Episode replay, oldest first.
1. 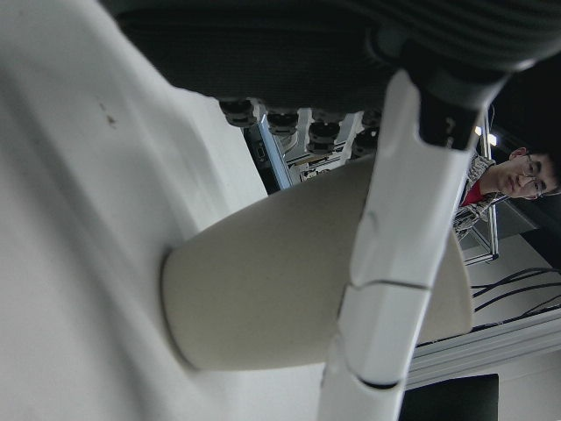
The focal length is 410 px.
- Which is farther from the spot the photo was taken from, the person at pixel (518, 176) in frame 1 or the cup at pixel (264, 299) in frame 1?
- The person
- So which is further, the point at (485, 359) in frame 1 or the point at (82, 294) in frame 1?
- The point at (485, 359) in frame 1
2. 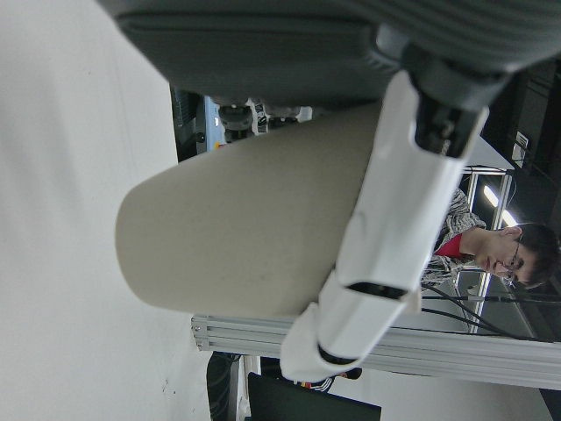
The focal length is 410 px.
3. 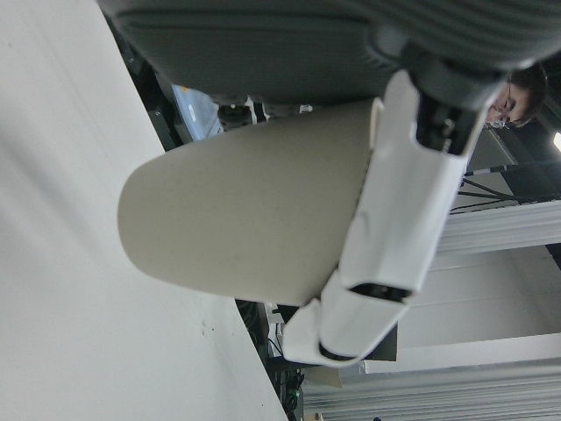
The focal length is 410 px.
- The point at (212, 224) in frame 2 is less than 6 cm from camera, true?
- No
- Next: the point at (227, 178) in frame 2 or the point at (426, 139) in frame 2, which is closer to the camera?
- The point at (426, 139) in frame 2
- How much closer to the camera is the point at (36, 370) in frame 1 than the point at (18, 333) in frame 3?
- 17.3 cm
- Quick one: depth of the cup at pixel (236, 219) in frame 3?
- 12.4 cm
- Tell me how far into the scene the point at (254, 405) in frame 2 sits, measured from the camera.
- 102.3 cm
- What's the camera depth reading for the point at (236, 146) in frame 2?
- 13.4 cm
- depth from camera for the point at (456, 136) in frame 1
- 7.6 cm
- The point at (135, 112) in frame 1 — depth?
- 18.9 cm
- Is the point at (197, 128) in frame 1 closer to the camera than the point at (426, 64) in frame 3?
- No
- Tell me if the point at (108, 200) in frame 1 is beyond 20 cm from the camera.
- No
